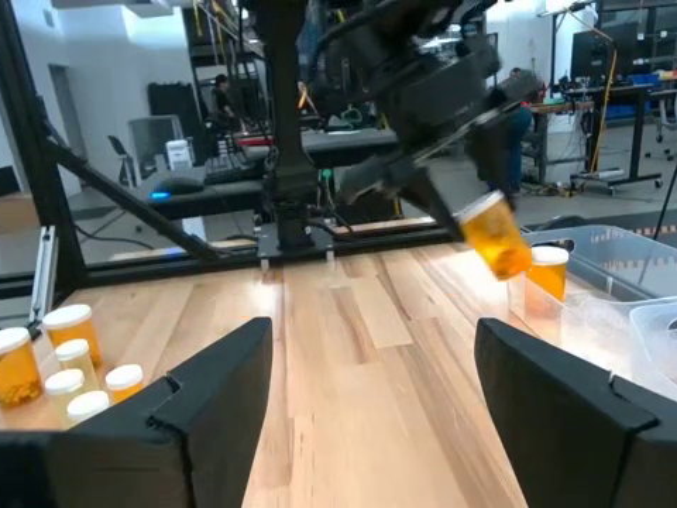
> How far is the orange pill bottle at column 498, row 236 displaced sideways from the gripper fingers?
I need to move sideways to line up with the orange pill bottle at column 498, row 236, and the move is 4.8 inches to the right.
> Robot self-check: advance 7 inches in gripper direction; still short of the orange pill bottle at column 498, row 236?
Yes.
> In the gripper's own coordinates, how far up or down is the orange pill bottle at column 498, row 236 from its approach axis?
In gripper coordinates, the vertical correction needed to align with the orange pill bottle at column 498, row 236 is 2.4 inches down.
